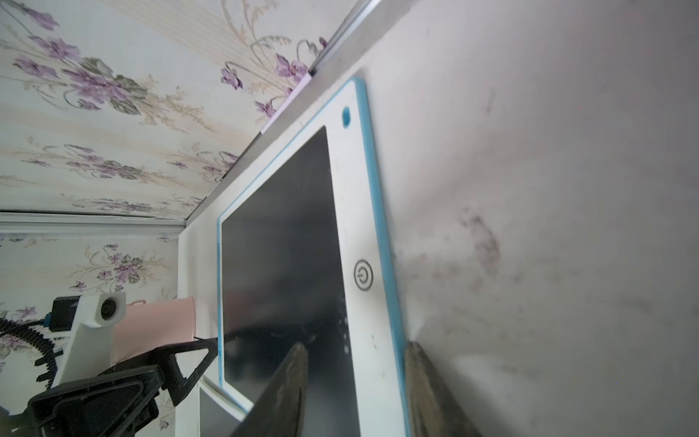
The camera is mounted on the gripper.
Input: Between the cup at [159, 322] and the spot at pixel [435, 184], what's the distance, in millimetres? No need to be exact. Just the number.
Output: 499
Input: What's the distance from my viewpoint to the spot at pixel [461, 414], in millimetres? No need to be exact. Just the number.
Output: 63
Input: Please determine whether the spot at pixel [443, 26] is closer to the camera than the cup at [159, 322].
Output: yes
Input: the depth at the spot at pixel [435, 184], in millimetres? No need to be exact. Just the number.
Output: 90
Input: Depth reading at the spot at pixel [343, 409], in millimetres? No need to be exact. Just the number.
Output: 119
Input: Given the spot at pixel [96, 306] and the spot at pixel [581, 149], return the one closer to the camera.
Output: spot at pixel [581, 149]
